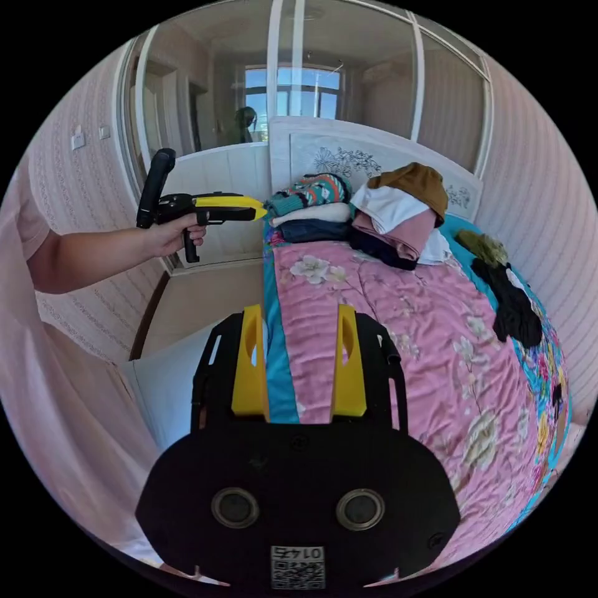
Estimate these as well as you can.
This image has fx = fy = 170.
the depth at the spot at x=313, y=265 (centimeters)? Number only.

54.0

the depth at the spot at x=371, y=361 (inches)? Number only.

3.0

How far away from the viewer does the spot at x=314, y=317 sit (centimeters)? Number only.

42.8

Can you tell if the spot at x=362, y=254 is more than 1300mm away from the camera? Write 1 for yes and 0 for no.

0

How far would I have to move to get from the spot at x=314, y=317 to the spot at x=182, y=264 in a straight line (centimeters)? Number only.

153.9

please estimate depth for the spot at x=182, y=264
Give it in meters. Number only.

1.396

